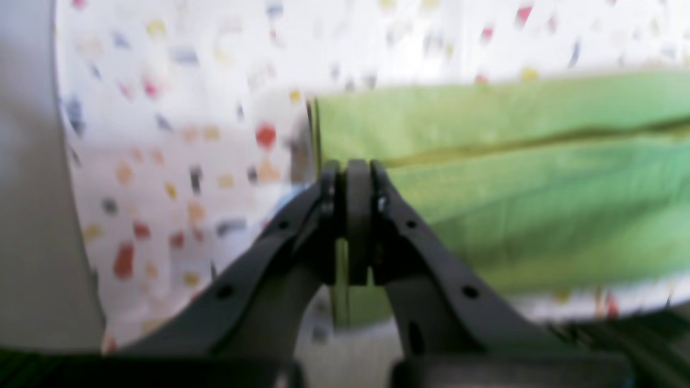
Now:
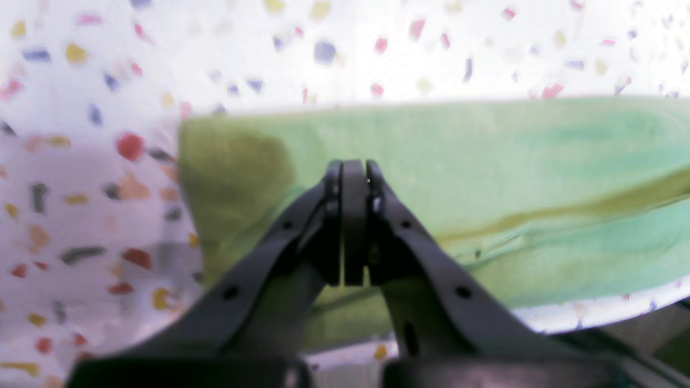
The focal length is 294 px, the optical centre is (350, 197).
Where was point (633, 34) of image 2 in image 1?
out of view
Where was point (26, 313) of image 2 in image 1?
[183, 277]
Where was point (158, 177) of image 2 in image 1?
[287, 161]
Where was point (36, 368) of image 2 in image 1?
hidden
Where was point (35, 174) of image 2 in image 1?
[192, 162]
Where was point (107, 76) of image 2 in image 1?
[244, 75]
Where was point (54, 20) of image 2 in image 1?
[204, 27]
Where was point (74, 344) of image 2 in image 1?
hidden
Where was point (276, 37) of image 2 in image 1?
[389, 33]
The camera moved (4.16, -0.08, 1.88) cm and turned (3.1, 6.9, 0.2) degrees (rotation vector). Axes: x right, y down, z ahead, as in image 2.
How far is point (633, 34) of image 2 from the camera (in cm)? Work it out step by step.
Match in image 1: out of view, so can't triangulate
Depth ≈ 19.7 cm
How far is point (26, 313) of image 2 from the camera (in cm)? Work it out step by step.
Match in image 1: (183, 277)
Lens distortion: too large to triangulate
Depth ≈ 14.3 cm
